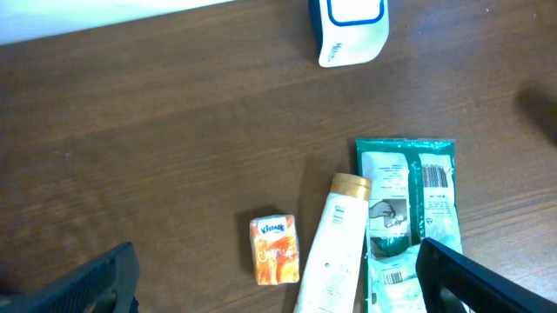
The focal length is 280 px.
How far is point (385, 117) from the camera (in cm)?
40.6
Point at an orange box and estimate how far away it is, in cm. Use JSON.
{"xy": [273, 235], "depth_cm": 33.6}
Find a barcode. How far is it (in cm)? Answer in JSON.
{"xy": [433, 172], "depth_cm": 37.7}
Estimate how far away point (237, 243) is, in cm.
35.5
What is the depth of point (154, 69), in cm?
38.9
